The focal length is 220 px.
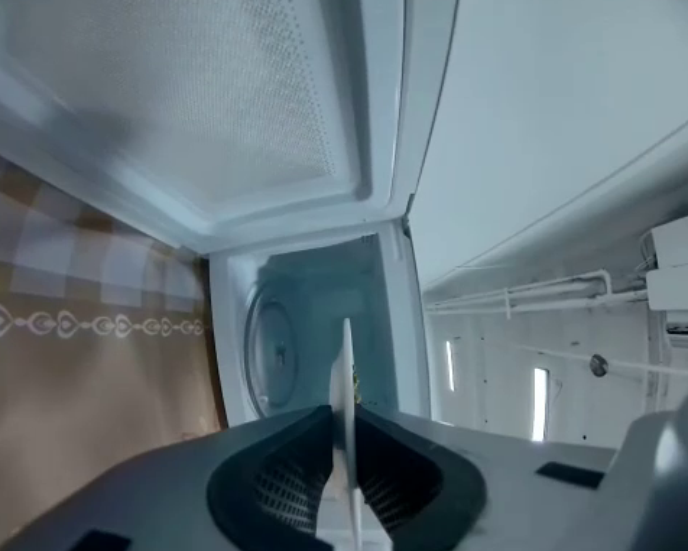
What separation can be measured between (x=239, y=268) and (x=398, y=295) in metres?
0.196

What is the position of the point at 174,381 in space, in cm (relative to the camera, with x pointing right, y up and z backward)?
(-17.1, -10.2, -16.7)

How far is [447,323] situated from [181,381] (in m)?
6.046

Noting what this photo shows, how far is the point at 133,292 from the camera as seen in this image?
0.145 meters

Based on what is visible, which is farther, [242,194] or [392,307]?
[392,307]

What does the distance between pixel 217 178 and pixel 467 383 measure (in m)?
6.118

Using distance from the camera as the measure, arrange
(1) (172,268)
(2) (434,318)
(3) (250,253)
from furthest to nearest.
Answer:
1. (2) (434,318)
2. (3) (250,253)
3. (1) (172,268)

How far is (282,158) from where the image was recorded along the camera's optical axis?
0.458 feet

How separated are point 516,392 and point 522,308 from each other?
91.96 inches

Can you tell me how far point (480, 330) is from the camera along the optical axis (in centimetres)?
455.6

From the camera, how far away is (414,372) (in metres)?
0.205

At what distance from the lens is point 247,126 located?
4.31 inches

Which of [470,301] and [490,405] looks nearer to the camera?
[470,301]

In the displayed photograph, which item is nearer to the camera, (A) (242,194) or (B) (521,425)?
(A) (242,194)

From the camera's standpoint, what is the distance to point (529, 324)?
2.922 metres

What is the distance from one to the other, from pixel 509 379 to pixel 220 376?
4920 millimetres

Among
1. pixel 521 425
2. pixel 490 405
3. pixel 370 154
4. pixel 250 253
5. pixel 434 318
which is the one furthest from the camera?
pixel 434 318

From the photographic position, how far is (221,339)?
0.229 meters

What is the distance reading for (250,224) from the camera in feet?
0.654

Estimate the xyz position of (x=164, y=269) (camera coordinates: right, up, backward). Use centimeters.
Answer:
(-18.4, 1.1, -18.5)

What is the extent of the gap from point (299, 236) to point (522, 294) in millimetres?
2714

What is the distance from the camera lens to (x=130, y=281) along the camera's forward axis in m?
0.143

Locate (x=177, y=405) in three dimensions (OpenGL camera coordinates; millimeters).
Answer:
(-168, -127, -160)
